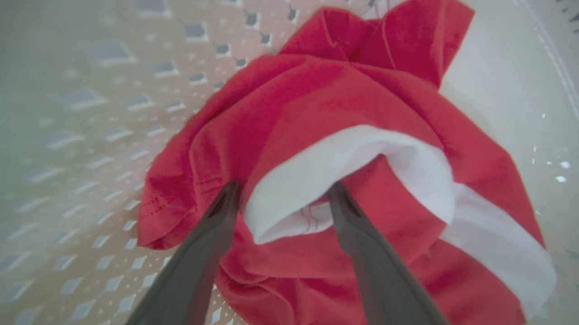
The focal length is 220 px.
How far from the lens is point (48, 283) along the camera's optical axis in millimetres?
94

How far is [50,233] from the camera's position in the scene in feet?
0.28

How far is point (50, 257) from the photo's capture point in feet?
0.31

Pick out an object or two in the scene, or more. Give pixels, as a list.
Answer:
- clothing (317, 99)

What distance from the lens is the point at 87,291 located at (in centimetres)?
11.1

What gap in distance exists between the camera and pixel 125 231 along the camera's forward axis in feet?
0.42

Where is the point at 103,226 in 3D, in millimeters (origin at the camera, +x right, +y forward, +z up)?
(-99, 116, -37)

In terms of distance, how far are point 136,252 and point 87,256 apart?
1.03 inches

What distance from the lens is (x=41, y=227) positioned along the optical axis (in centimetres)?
8.0

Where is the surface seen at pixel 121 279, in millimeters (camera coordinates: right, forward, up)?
(-98, 127, -72)

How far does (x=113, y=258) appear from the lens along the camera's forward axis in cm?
12.5

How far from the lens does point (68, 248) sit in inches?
3.92
